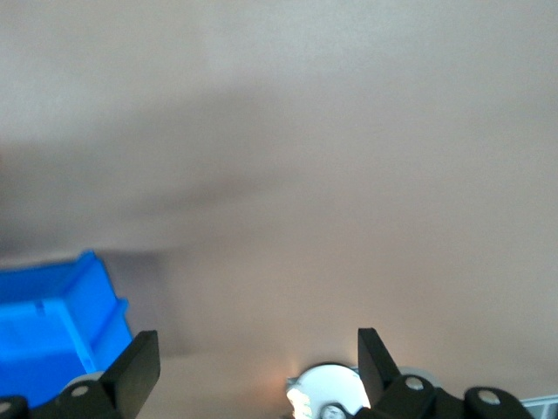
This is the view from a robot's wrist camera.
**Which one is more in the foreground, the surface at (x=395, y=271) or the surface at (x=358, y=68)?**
surface at (x=358, y=68)

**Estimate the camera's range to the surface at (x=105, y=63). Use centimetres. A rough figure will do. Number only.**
50

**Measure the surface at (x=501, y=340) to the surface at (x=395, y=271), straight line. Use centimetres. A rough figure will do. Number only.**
32

